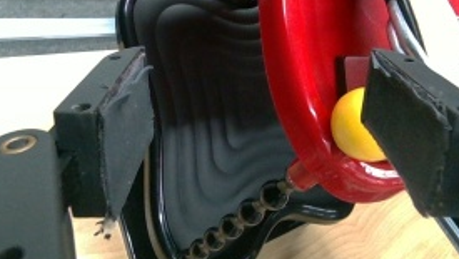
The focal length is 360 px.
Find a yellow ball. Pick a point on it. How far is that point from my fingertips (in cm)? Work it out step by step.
Where the fingertips would meet: pixel (268, 99), depth ≈ 11.2 cm
Yellow ball: pixel (354, 141), depth ≈ 14.9 cm
Forward = object depth − fingertip depth = 14.9 − 11.2 = 3.7 cm
Right of the fingertips ≈ 3.9 cm
Down from the fingertips ≈ 1.9 cm
Distance = √(forward² + right² + down²) = √(3.7² + 3.9² + 1.9²) = 5.7 cm
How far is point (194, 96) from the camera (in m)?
0.36
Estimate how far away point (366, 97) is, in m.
0.10
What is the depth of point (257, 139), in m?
0.40
